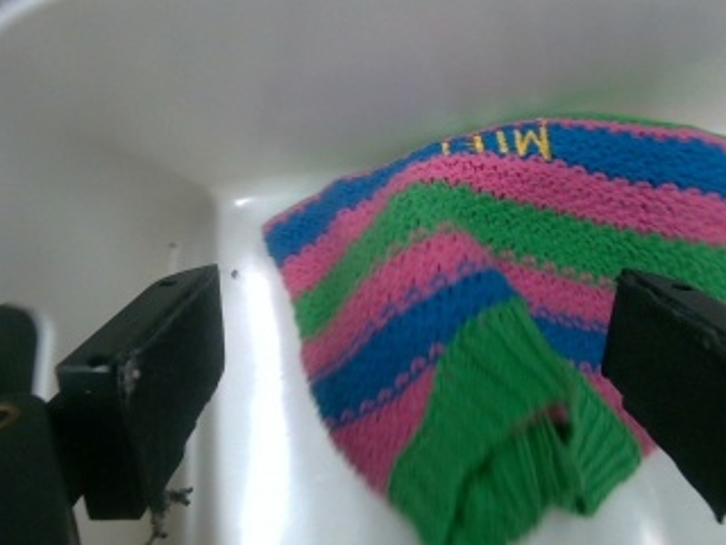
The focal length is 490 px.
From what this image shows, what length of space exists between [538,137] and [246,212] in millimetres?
107

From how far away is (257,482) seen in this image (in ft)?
0.54

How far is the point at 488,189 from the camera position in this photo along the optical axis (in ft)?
0.45

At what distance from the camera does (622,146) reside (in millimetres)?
138

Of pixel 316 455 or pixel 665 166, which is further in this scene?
pixel 316 455

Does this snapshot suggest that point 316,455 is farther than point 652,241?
Yes

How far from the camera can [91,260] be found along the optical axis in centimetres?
14.4

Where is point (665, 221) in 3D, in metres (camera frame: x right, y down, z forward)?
(0.084, -0.014, 0.136)

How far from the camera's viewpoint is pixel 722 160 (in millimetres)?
136

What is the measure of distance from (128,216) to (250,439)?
84mm

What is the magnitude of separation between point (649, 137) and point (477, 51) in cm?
5.5

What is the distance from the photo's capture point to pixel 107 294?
0.15 m

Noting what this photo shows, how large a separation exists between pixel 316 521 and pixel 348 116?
0.431ft

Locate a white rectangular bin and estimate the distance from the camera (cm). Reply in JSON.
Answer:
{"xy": [114, 148], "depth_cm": 14.3}

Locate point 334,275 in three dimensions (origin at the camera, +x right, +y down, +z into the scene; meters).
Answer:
(-0.008, 0.001, 0.142)

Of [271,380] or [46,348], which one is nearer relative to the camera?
[46,348]

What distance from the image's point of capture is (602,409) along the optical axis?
13.8cm

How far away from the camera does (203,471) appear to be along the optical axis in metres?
0.17
